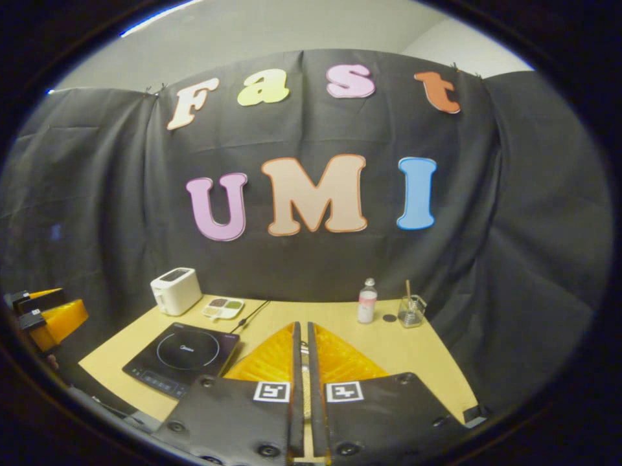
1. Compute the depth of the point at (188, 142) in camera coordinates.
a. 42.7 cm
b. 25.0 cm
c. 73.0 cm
c
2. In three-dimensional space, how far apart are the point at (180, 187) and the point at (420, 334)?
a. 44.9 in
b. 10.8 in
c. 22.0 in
a
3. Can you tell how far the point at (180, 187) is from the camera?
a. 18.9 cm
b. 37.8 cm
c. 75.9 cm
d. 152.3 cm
c
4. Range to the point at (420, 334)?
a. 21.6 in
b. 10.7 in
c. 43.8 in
a
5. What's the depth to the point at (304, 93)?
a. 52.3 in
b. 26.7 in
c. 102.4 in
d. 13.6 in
b
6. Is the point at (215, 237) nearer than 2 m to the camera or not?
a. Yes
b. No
a
